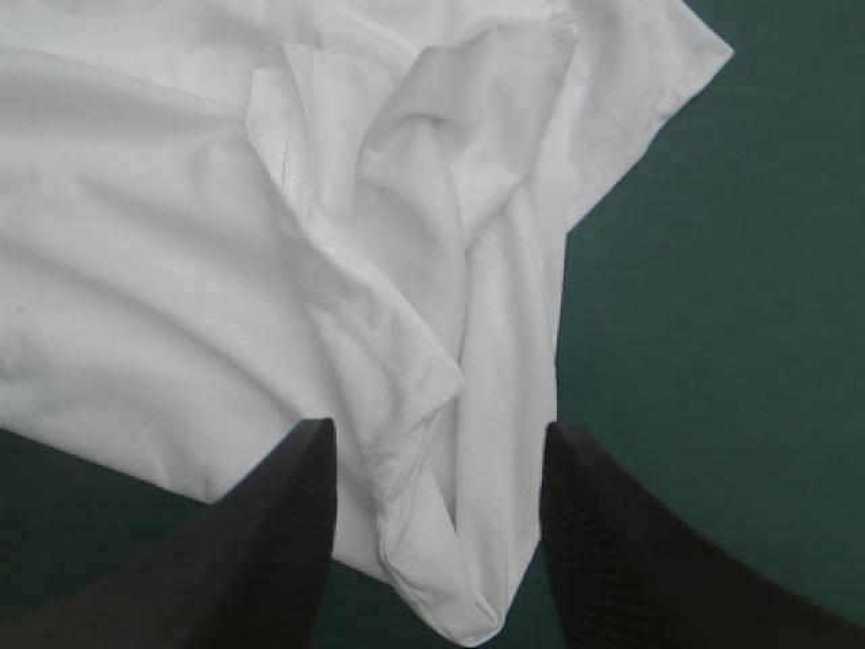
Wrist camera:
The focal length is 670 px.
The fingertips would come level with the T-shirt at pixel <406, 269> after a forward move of 19 centimetres.
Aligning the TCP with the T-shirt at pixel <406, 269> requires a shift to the left.
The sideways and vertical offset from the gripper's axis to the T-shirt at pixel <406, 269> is 1 centimetre to the left and 3 centimetres down.
